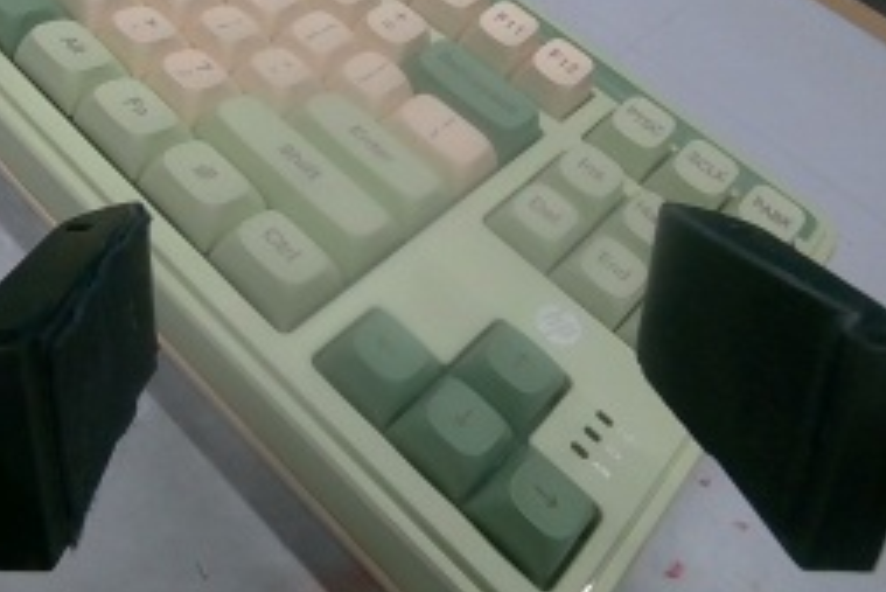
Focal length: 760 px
Operator: How much is the width of the Ctrl key at [271, 257] in cm?
Robot: 2.2
Operator: Which of the Ctrl key at [271, 257] and the keyboard at [211, 50] is at the front, depth-wise?
Robot: Ctrl key
